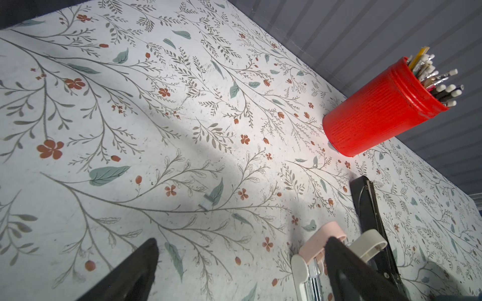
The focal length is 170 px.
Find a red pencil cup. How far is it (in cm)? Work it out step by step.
Position in the image: (392, 104)
Opposite edges: (361, 88), (396, 134)
Span in the image = sqrt((396 - 361)**2 + (134 - 88)**2) = 58 px
Physical span ~ 9.6 cm
Distance from the camera = focal length * physical span / span in the image = 170 * 9.6 / 58 = 28.1 cm
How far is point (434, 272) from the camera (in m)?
0.324
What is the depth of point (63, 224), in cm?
13.8
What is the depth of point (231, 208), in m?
0.205
